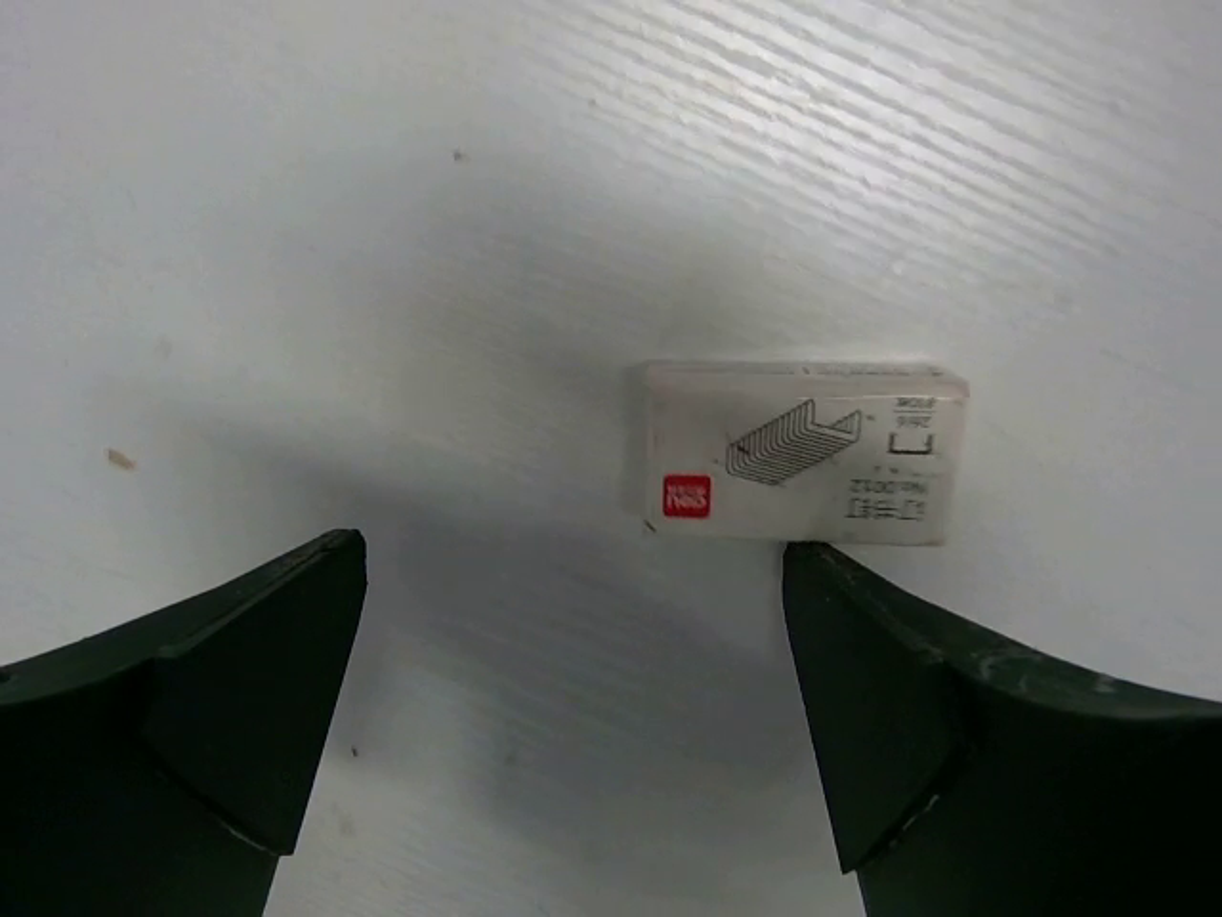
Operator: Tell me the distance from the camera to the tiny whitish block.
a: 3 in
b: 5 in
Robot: b
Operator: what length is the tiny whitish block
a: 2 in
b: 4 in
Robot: a
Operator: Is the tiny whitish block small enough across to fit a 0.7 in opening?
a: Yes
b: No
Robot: b
